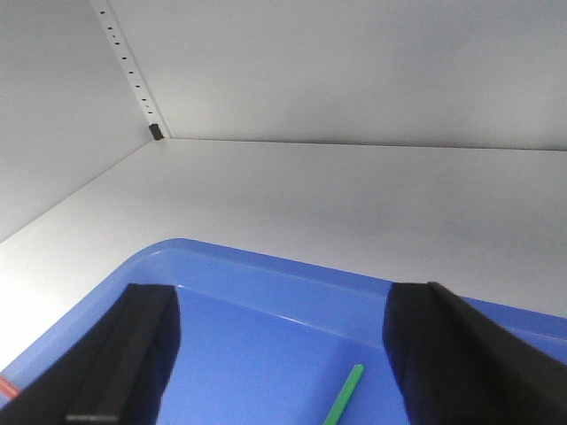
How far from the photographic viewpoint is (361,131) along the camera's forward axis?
0.461 meters

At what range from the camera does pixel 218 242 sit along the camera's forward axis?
1.266 ft

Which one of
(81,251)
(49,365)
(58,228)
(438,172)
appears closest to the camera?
(49,365)

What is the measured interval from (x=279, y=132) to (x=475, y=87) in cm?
22.7

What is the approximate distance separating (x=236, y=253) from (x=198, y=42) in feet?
1.010

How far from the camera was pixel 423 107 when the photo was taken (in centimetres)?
40.8

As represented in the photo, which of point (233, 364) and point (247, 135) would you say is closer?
point (233, 364)

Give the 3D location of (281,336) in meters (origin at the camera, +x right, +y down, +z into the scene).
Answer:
(0.000, 0.086, 0.273)

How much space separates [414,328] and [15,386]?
0.271 meters

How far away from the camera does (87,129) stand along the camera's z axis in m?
0.574

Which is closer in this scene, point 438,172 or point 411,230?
point 411,230

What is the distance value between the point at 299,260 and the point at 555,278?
6.52 inches

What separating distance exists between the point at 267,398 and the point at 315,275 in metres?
0.074

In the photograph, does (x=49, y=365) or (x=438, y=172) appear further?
(x=438, y=172)

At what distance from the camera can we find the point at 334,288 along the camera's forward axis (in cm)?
25.7

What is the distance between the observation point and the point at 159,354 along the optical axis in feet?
0.310

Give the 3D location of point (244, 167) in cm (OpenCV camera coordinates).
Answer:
(-4.2, -3.5, 49.8)

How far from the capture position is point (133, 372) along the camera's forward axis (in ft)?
0.272

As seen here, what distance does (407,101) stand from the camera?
0.413m

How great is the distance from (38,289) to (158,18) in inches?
12.93

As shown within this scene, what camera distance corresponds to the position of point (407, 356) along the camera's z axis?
0.310 feet

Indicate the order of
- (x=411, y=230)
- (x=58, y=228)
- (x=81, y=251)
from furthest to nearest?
(x=58, y=228) > (x=81, y=251) > (x=411, y=230)

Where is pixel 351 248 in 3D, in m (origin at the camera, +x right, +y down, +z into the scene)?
(0.052, 0.037, 0.329)
